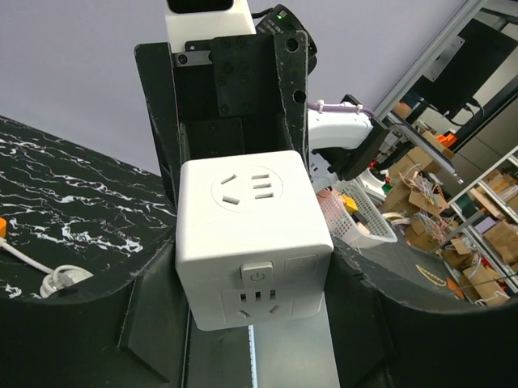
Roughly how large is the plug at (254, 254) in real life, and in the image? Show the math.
True size ~ 7.6 cm
Edge pixels: (243, 155), (262, 321)
Apparent size = sqrt((262 - 243)**2 + (321 - 155)**2) = 167 px
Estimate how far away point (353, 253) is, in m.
0.112
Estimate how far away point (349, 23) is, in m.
0.669
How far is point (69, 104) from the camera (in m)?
0.721
